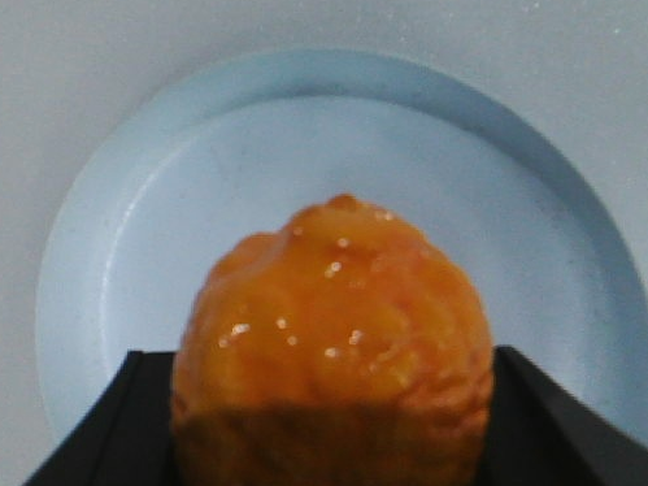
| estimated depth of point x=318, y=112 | 0.193 meters |
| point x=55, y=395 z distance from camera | 0.215 meters |
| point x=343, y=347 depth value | 0.081 meters |
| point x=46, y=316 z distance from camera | 0.212 meters |
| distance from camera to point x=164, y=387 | 0.099 meters |
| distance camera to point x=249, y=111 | 0.198 meters |
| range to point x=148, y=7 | 0.202 meters |
